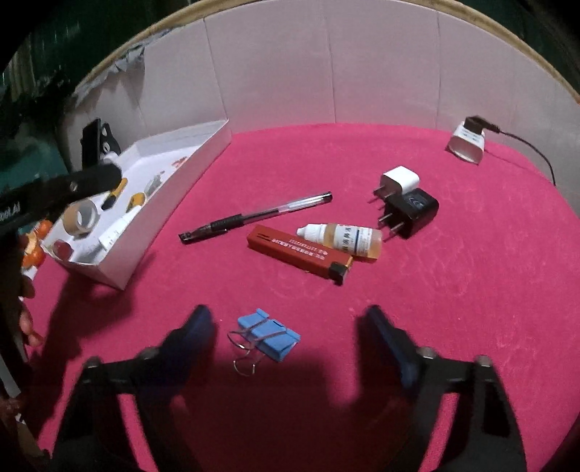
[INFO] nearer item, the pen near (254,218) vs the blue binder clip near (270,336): blue binder clip
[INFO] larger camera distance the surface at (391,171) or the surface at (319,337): surface at (391,171)
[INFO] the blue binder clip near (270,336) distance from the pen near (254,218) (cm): 11.0
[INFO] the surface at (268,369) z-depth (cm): 11.3
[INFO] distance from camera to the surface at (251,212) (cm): 19.7
